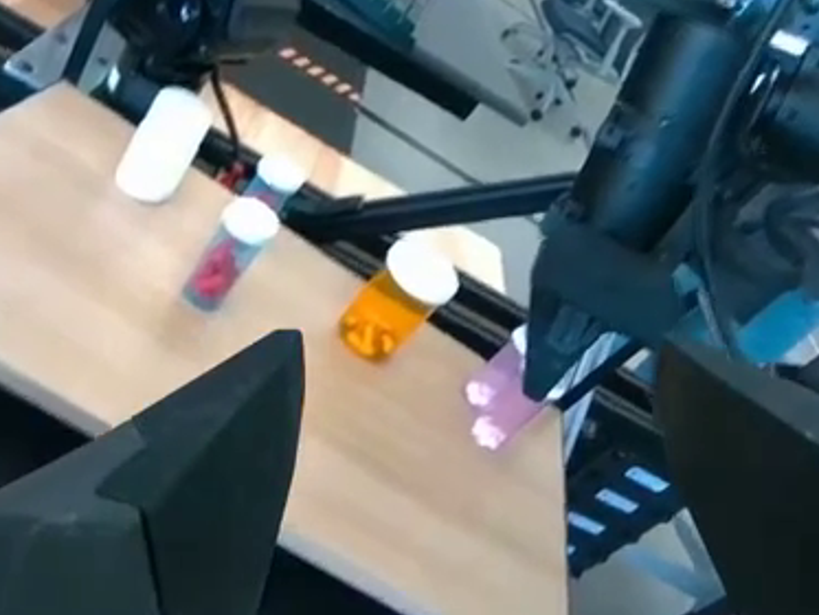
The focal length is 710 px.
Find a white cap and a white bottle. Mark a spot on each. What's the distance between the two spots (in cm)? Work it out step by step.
White cap: at (422, 271), depth ≈ 41.1 cm
White bottle: at (174, 128), depth ≈ 39.5 cm
Offset in the image plane ≈ 16.0 cm
Depth offset = 41.1 - 39.5 = 1.6 cm
Straight-line distance = √(offset in the image plane² + depth offset²) = √(16.0² + 1.6²) = 16.1 cm
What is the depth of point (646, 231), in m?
0.340
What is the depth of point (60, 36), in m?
0.499
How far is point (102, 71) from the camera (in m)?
0.467
